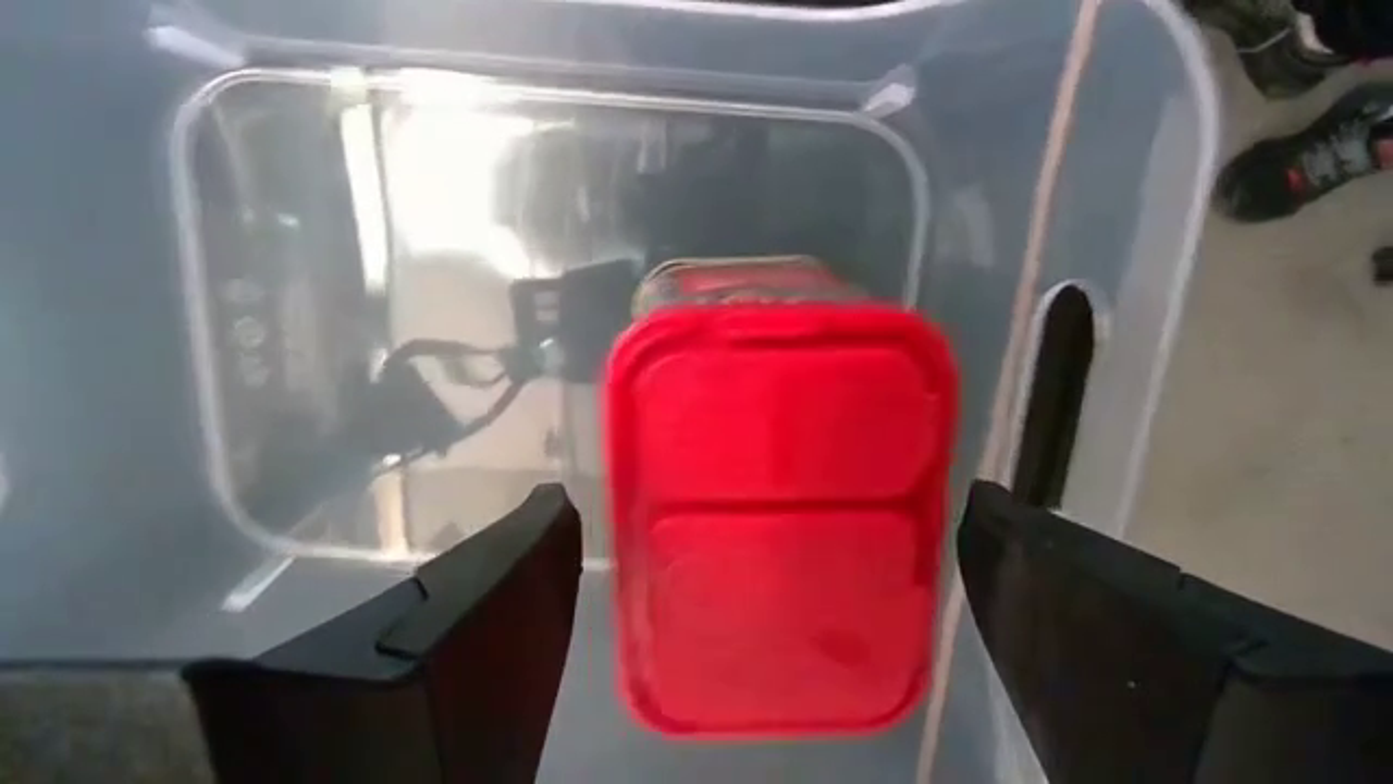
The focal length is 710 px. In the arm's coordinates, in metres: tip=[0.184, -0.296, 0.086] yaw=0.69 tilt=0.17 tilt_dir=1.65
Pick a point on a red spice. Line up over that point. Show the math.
Red spice: at (780, 512)
Spot straight below the gripper: (767, 528)
Error right in the image ≈ 0.000 m
Error up in the image ≈ 0.005 m
Image right, in the arm's axes = (cos(yaw), sin(yaw)) = (cos(0.69), sin(0.69)) = (0.771, 0.637)
Image up, in the arm's axes = (-sin(yaw), cos(yaw)) = (-0.637, 0.771)
Move = error right × image right + error up × image up = 0.000 × (0.771, 0.637) + 0.005 × (-0.637, 0.771) = (-0.003, 0.004) m
Goal = tip + move = (0.184, -0.296) + (-0.003, 0.004) = (0.181, -0.292) m
Distance to move = √((-0.003)² + 0.004²) = 0.005 m
Already lined up (within 0.02 m)? 0.005 < 0.02, so yes
